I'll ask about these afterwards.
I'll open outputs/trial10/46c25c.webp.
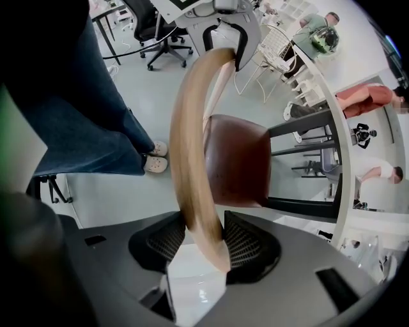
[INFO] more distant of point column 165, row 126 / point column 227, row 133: point column 165, row 126
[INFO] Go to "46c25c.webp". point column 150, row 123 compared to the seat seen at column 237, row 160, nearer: seat seen at column 237, row 160
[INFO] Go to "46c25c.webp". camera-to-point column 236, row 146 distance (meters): 0.36
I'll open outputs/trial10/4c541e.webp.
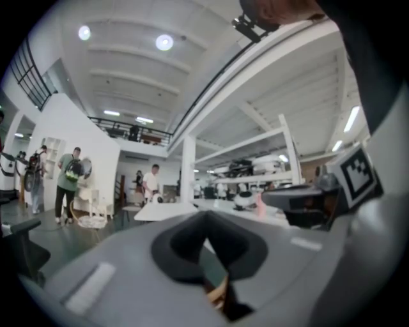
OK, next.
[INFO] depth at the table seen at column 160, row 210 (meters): 1.04
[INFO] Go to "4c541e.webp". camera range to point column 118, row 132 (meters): 3.47
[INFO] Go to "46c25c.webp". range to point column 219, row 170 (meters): 0.35
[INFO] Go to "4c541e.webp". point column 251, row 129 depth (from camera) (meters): 2.54
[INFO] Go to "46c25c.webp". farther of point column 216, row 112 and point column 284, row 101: point column 284, row 101
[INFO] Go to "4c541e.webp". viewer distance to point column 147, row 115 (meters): 5.91
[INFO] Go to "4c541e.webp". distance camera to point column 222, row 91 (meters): 1.39
